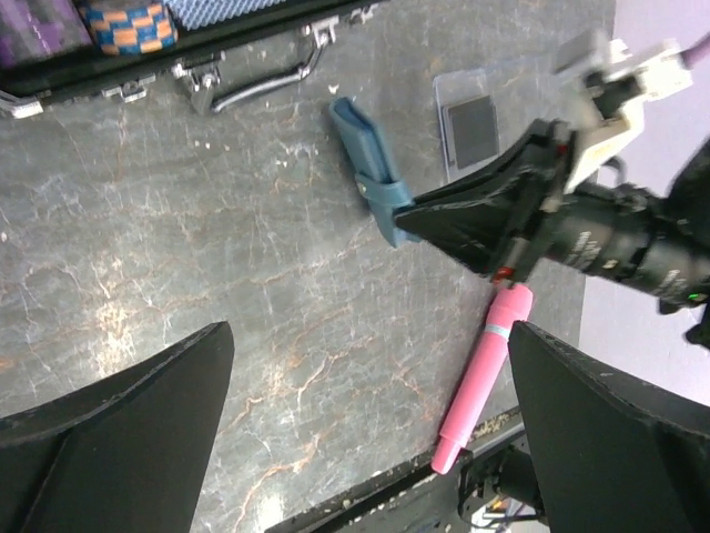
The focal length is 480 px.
What is the depth value of the spot at pixel (94, 442)? Report lengths in cm. Answer: 7.6 centimeters
the spot at pixel (287, 302) further from lens than the spot at pixel (220, 37)
(Y/N) Answer: Y
What's the distance to the spot at pixel (499, 327) from the camera position? Report lengths in cm. Answer: 55.8 centimeters
Straight-line distance, the spot at pixel (523, 439) to the spot at pixel (94, 442)? Report lengths in cm. Answer: 71.2 centimeters
Tell me the distance between the camera and the spot at pixel (523, 439). Report lengths in cm. Answer: 68.8 centimeters
